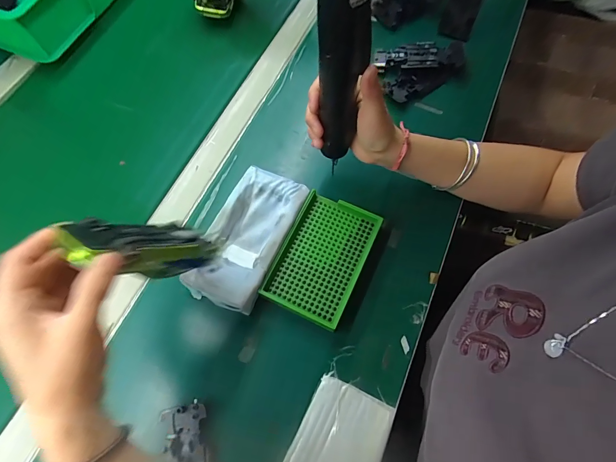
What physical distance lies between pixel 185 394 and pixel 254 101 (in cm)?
41.4

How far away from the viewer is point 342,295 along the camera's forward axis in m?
0.37

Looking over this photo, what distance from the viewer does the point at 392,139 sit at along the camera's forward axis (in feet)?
1.15

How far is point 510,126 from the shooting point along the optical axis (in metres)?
0.57

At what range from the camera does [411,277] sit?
39.0 centimetres

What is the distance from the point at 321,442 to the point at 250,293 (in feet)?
0.52

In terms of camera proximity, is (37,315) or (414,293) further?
(414,293)

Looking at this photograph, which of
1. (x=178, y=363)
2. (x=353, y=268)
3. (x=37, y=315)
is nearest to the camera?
(x=37, y=315)

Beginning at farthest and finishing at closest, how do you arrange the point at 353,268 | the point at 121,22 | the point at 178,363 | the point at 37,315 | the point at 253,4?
the point at 253,4 > the point at 121,22 > the point at 178,363 > the point at 353,268 > the point at 37,315

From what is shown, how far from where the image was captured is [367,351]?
14.20 inches

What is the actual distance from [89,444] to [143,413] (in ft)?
0.78

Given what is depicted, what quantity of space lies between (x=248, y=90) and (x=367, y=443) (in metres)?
0.46

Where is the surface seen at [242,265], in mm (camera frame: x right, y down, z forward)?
(-72, 37, 377)

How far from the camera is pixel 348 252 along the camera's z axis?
39.1 centimetres

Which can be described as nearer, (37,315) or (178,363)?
(37,315)

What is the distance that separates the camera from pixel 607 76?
0.63 metres

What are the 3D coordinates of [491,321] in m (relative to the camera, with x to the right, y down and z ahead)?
(0.143, 0.070, 0.267)

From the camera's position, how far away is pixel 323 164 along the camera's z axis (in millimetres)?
444

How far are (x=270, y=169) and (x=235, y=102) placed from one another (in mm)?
124

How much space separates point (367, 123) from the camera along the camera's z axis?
0.34 meters

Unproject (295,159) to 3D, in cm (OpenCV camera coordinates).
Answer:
(-1.6, -9.6, 46.1)

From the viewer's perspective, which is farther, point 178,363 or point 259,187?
point 178,363

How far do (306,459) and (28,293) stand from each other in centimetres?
26.9
